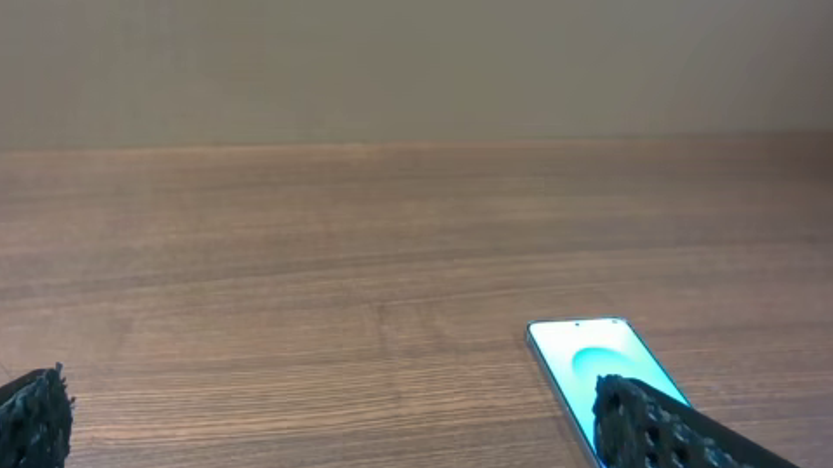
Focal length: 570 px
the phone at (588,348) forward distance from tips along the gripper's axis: 20.0 centimeters
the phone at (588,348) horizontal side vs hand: right
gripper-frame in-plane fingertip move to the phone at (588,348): right: 15.0 centimeters, down: 15.9 centimeters
